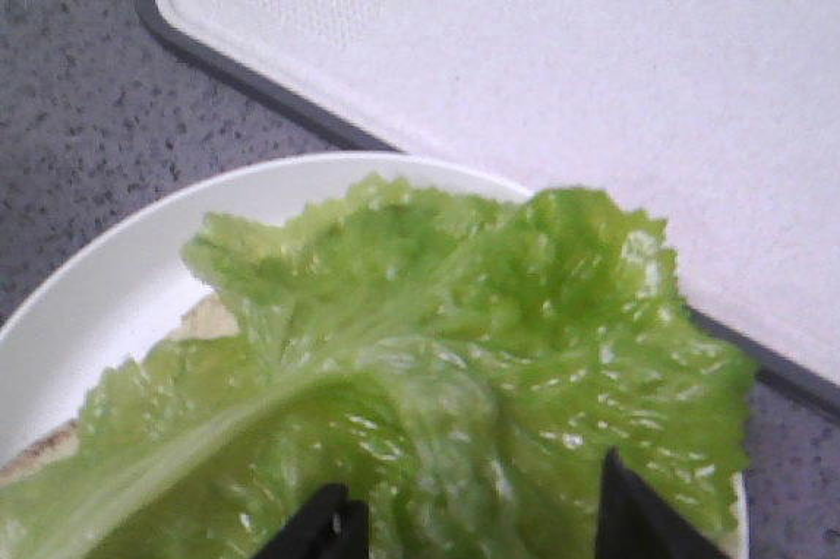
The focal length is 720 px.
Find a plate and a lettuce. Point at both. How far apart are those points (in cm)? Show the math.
Plate: at (125, 291), depth ≈ 19.6 cm
Lettuce: at (441, 351), depth ≈ 14.8 cm
Difference in the image plane ≈ 8.8 cm
Depth difference = 19.6 - 14.8 = 4.8 cm
Straight-line distance = √(difference in the image plane² + depth difference²) = √(8.8² + 4.8²) = 10.0 cm
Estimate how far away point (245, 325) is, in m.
0.161
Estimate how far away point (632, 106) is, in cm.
23.0
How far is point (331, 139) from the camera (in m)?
0.232
